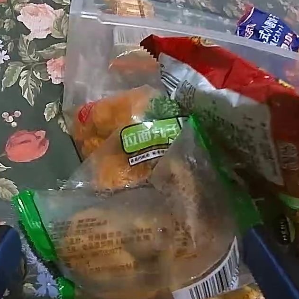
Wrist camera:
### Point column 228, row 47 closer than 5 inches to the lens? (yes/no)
No

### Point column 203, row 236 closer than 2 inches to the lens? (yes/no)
No

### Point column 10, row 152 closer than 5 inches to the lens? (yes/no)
No

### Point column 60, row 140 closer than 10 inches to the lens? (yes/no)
Yes

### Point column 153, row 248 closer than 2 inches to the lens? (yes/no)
No

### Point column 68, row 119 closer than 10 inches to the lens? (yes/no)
Yes

